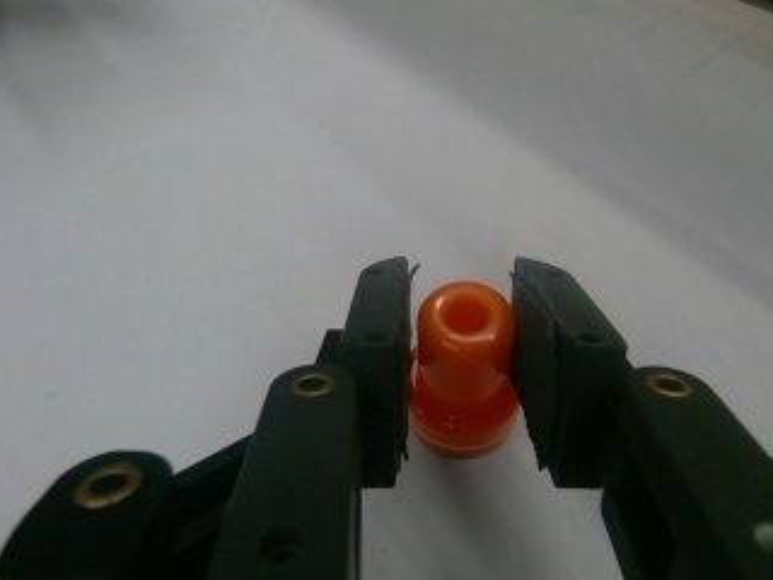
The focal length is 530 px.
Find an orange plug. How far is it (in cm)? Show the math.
Position in the image: (465, 404)
Opposite edges: (463, 283), (463, 457)
Size in pixels = 457 - 283 = 174 px
Real size ≈ 3.5 cm
Depth = focal length · real size / size in pixels = 530 · 3.5 / 174 = 10.7 cm
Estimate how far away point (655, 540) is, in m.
0.059
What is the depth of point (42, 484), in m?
0.115
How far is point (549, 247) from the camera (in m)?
0.152
